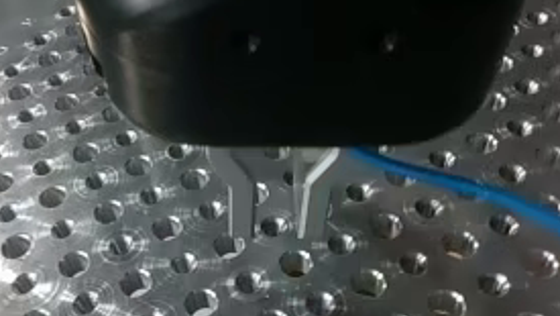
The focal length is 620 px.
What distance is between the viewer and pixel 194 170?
7.72 inches

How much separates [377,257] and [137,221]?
7.1cm

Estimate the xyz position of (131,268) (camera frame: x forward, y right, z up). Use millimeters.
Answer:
(172, -42, -31)

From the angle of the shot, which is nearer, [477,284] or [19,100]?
[477,284]

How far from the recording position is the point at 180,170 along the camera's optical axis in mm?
196

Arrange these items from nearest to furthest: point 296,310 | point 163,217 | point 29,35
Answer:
point 296,310 < point 163,217 < point 29,35

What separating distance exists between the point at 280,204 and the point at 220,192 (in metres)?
0.02

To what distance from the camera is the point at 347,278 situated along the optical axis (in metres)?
0.17

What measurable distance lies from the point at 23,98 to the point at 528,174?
0.568ft

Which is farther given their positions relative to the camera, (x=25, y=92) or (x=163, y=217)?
(x=25, y=92)

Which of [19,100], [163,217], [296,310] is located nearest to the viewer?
[296,310]

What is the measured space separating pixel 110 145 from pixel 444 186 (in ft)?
0.35

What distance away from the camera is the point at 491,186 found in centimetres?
18.6

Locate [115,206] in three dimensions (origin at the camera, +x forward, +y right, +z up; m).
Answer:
(0.188, -0.051, -0.015)

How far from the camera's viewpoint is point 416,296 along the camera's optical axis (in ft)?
0.53

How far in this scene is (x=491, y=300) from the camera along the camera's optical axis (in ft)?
0.53

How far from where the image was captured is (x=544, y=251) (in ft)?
0.56

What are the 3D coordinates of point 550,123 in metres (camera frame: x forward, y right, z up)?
(0.203, 0.085, 0.011)

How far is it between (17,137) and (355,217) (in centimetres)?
11.9

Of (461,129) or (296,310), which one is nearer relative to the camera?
(296,310)

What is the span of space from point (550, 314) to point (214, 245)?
0.09 meters

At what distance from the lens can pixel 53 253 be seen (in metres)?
0.18

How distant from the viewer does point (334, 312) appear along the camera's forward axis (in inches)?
6.32
